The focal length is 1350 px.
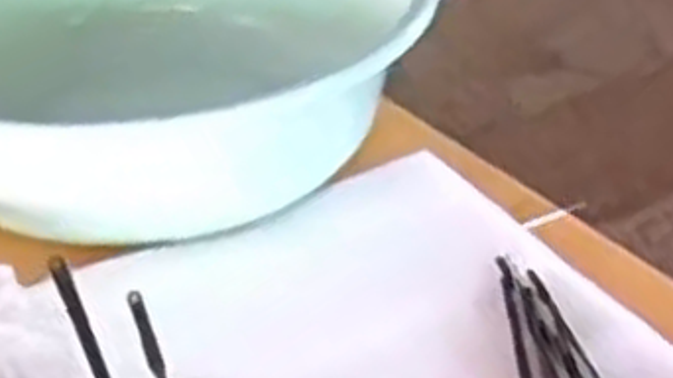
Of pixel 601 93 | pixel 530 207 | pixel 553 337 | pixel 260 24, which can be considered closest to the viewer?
pixel 553 337

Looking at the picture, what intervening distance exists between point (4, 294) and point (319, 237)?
153 millimetres

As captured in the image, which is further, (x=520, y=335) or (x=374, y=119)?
(x=374, y=119)

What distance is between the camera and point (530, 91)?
8.307ft

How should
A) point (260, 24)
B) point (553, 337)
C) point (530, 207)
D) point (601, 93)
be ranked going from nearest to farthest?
1. point (553, 337)
2. point (530, 207)
3. point (260, 24)
4. point (601, 93)

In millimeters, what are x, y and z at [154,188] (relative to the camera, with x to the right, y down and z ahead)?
(-82, 0, 624)

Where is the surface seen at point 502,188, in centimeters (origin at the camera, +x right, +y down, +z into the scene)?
(8.5, -0.1, 69.0)

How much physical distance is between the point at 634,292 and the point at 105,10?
0.362m

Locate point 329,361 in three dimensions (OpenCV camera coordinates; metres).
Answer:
(-0.003, 0.073, 0.573)

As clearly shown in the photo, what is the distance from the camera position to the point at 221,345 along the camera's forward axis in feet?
1.887

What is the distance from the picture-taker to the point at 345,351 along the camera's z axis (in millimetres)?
578

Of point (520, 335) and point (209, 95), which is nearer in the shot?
point (520, 335)

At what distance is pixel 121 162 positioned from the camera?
0.622m

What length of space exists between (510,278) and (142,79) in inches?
12.12

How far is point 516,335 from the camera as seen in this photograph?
58.0 cm

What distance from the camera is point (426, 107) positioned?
2570 millimetres

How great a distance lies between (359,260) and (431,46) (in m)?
1.962

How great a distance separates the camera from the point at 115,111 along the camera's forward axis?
2.769ft

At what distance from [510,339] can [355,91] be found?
16.7 centimetres

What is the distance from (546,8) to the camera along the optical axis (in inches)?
97.75

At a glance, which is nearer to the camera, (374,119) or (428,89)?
(374,119)

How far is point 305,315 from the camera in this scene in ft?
1.947

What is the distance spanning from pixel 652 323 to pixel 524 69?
1961 mm
